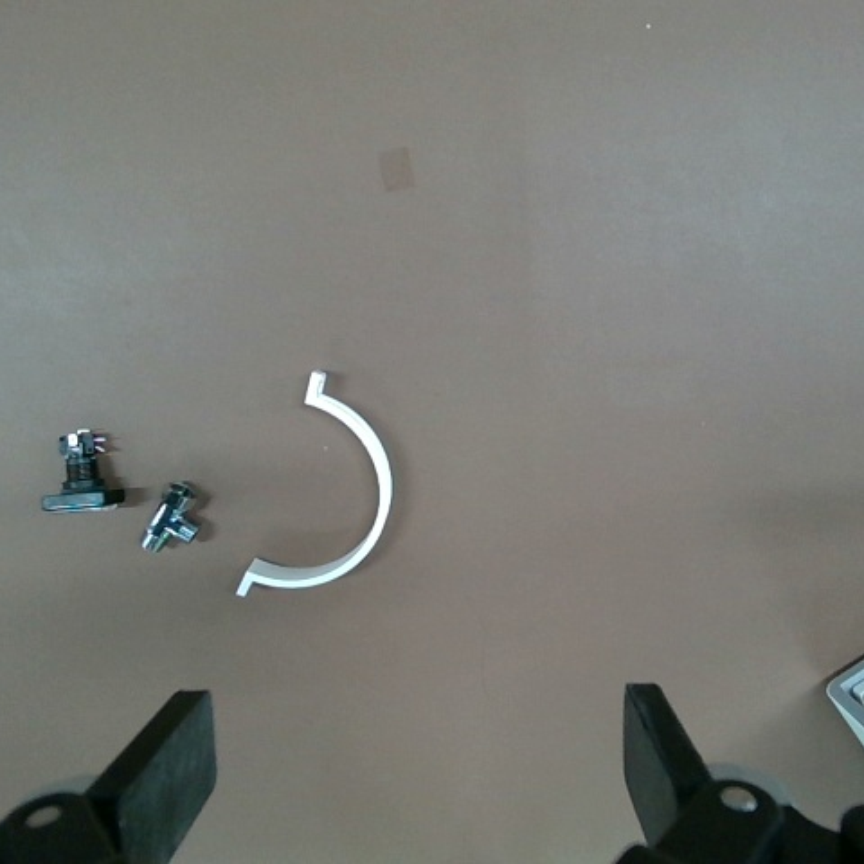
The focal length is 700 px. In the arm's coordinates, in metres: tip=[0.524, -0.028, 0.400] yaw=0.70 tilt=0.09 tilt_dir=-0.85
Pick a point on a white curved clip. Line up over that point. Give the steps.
White curved clip: pixel (270, 575)
Where the gripper would land: (452, 427)
Offset right in the picture ~ -0.150 m
Offset up in the picture ~ -0.116 m
Picture right, in the arm's axes = (cos(yaw), sin(yaw)) = (cos(0.70), sin(0.70)) = (0.765, 0.644)
Picture up, in the arm's axes = (-sin(yaw), cos(yaw)) = (-0.644, 0.765)
Move = offset right * picture right + offset up * picture up = -0.150 * (0.765, 0.644) + (-0.116) * (-0.644, 0.765) = (-0.040, -0.185) m
New position = tip + move = (0.524, -0.028) + (-0.040, -0.185) = (0.484, -0.213) m
Distance to move = sqrt((-0.040)**2 + (-0.185)**2) = 0.189 m
Lined up to begin with (within 0.02 m)? 0.189 >= 0.02, so no
